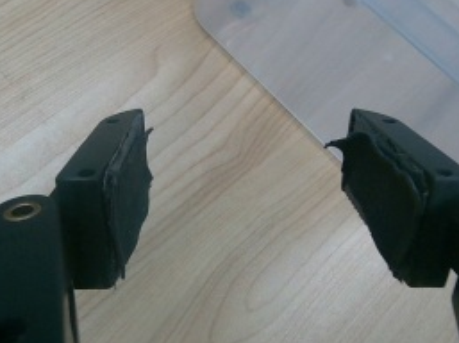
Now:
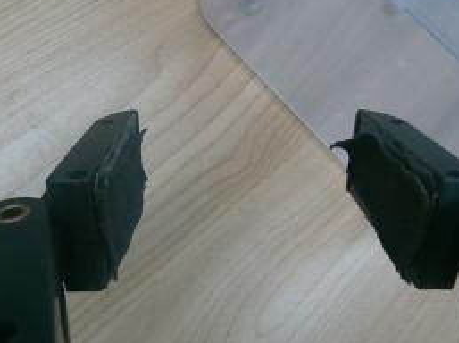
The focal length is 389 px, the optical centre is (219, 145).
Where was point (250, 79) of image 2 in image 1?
[241, 75]
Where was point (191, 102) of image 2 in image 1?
[186, 98]
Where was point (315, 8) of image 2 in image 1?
[289, 3]
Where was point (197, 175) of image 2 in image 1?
[191, 164]
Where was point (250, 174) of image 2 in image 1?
[241, 162]
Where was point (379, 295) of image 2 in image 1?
[366, 275]
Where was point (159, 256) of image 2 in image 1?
[156, 237]
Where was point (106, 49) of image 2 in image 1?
[108, 51]
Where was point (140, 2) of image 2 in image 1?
[139, 9]
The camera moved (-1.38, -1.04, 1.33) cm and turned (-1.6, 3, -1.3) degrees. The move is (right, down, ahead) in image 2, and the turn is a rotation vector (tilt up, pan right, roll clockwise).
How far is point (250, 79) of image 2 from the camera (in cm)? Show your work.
In image 1: (241, 75)
Lens distortion: small
Corrected for the turn = (241, 75) rotated by (1.6, -3, 1.3) degrees = (222, 64)
Parallax in x = 222 - 250 = -28 px
Pixels from centre = 222 - 219 = 3 px
Depth = (focal length * move right - pixels from centre * move ahead) / parallax = (389 * (-1.38) - 3 * 1.33) / (-28) = (-536.82 - 3.99) / (-28) = -540.81 / (-28) = 19.3 cm
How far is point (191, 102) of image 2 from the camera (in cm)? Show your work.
In image 1: (186, 98)
Lens distortion: small
Corrected for the turn = (186, 98) rotated by (1.6, -3, 1.3) degrees = (166, 86)
Parallax in x = 166 - 191 = -25 px
Pixels from centre = 166 - 219 = -53 px
Depth = (focal length * move right - pixels from centre * move ahead) / parallax = (389 * (-1.38) - (-53) * 1.33) / (-25) = (-536.82 - (-70.49)) / (-25) = -466.33 / (-25) = 18.7 cm
